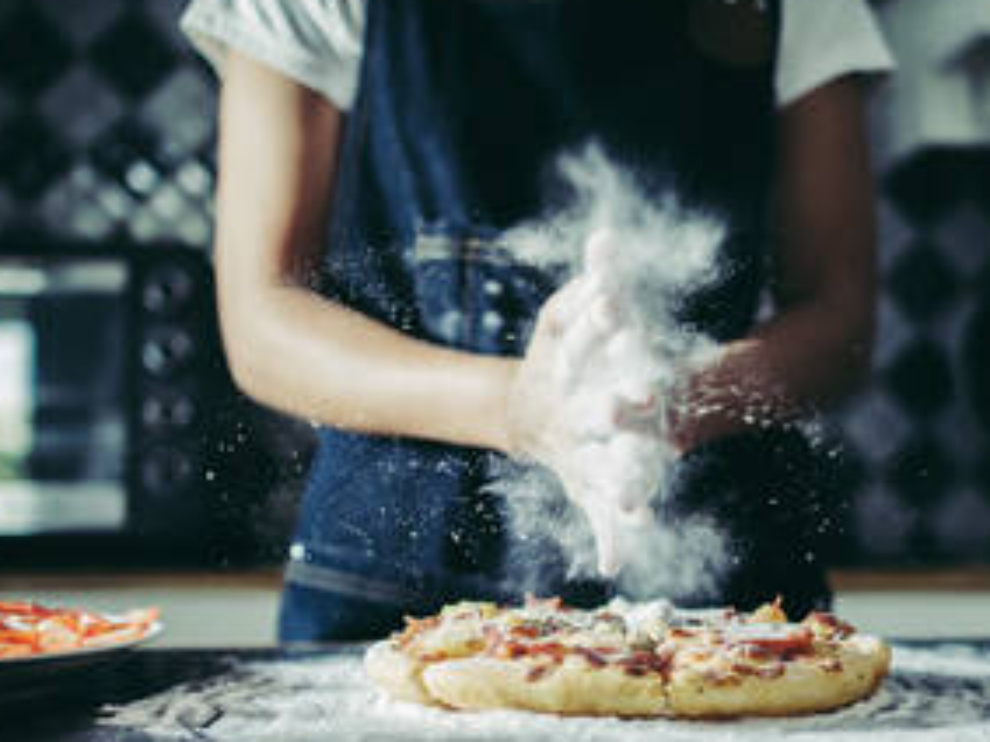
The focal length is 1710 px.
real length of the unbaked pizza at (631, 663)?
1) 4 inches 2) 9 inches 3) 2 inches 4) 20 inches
2) 9 inches
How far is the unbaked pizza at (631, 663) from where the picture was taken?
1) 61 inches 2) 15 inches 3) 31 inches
3) 31 inches
